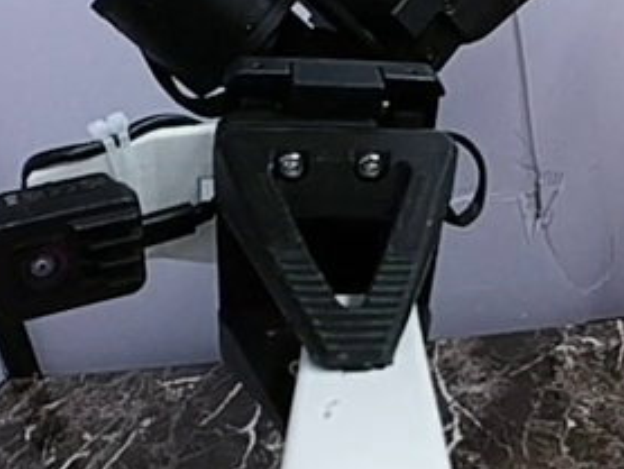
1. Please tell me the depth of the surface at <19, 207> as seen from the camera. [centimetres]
21.3 cm
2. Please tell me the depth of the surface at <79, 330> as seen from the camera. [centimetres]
82.7 cm
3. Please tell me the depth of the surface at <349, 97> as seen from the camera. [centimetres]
22.0 cm
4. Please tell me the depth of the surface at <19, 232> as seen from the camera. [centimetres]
20.7 cm
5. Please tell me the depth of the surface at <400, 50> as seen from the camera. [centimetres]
29.1 cm
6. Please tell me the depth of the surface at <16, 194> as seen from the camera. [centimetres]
21.9 cm
